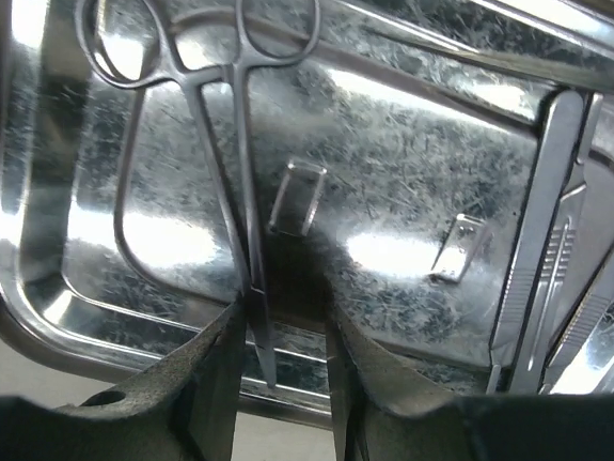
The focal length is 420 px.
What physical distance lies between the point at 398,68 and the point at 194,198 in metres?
0.076

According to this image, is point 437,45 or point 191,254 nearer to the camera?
point 437,45

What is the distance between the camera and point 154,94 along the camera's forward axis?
126 millimetres

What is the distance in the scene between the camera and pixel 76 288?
0.480ft

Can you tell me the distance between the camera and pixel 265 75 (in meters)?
0.125

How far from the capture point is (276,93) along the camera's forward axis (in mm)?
127

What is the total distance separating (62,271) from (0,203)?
29 millimetres

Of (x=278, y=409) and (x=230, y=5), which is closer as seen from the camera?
(x=230, y=5)

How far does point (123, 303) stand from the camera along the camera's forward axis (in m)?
0.149

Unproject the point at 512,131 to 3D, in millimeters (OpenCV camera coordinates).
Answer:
(66, -32, 133)

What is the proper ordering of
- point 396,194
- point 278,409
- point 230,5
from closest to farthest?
point 230,5, point 396,194, point 278,409

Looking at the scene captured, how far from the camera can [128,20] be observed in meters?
0.119

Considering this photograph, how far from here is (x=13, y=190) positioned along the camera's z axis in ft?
0.436

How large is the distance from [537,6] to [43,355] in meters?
0.202

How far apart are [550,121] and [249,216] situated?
0.334 feet

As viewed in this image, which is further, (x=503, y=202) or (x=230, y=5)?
(x=503, y=202)

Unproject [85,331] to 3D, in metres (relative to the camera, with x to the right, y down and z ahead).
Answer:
(-0.082, 0.037, 0.152)

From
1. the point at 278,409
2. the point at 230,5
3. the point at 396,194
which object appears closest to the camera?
the point at 230,5

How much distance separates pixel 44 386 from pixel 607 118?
22.3 centimetres

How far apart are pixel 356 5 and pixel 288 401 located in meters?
0.142

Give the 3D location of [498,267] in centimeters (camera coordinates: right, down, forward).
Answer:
(6.9, 1.4, 14.9)

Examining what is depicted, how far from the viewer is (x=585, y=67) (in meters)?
0.126

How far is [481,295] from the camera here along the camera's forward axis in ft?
0.502
